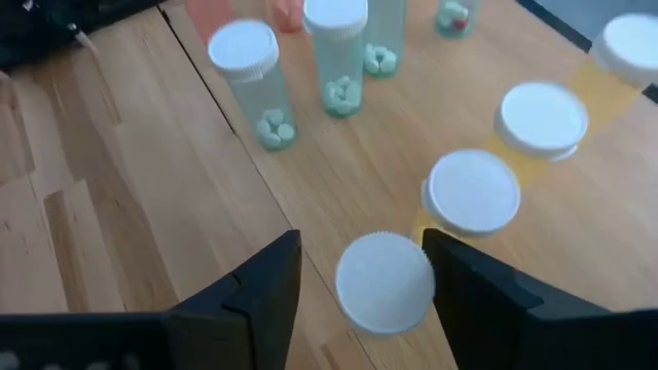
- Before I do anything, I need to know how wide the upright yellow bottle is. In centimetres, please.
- The upright yellow bottle: about 2.5 cm.
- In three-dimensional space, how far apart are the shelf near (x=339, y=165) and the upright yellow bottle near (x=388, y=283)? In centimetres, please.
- Straight line: 9.4 cm.
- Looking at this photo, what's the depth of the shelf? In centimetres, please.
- I'd estimate 17.0 cm.
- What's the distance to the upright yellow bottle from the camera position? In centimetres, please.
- The depth is 8.3 cm.
